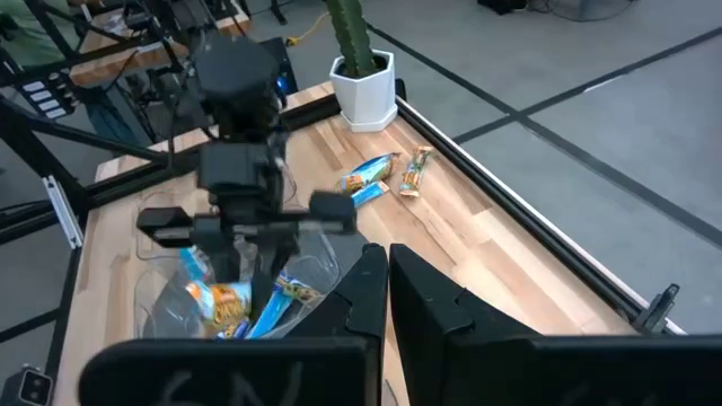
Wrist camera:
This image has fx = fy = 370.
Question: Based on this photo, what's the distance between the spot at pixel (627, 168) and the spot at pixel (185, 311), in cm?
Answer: 198.7

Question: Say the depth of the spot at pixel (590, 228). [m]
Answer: 1.540

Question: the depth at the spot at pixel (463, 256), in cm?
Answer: 55.9

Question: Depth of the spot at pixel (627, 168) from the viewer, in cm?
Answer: 175.3

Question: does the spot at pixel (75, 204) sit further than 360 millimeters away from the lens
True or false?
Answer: true

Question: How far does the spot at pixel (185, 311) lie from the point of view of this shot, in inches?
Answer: 22.4

